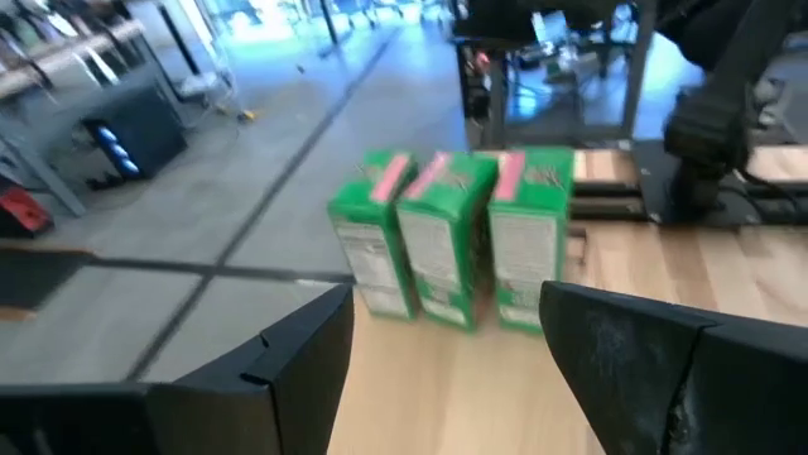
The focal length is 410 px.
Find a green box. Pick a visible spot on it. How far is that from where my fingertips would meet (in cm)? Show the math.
Where the fingertips would meet: at (445, 303), depth ≈ 11.0 cm
Green box: at (445, 200), depth ≈ 25.4 cm
Forward = object depth − fingertip depth = 25.4 − 11.0 = 14.4 cm
Right of the fingertips ≈ 1.3 cm
Down from the fingertips ≈ -3.8 cm
Distance = √(forward² + right² + down²) = √(14.4² + 1.3² + (-3.8)²) = 14.9 cm
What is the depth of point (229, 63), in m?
4.655
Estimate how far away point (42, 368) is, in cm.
174.3
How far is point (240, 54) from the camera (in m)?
4.874
